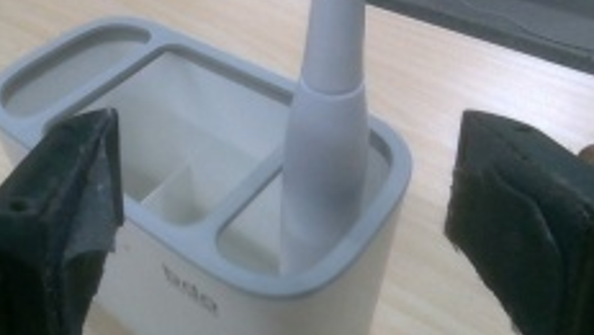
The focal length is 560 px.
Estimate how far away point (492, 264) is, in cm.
8.6
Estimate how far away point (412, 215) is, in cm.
29.4
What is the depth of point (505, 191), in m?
0.082
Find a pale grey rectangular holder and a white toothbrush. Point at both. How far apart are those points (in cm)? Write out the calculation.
Pale grey rectangular holder: at (258, 331), depth ≈ 15.1 cm
White toothbrush: at (325, 153), depth ≈ 14.6 cm
Difference in the image plane ≈ 5.1 cm
Depth difference = 15.1 - 14.6 = 0.5 cm
Distance = √(difference in the image plane² + depth difference²) = √(5.1² + 0.5²) = 5.1 cm
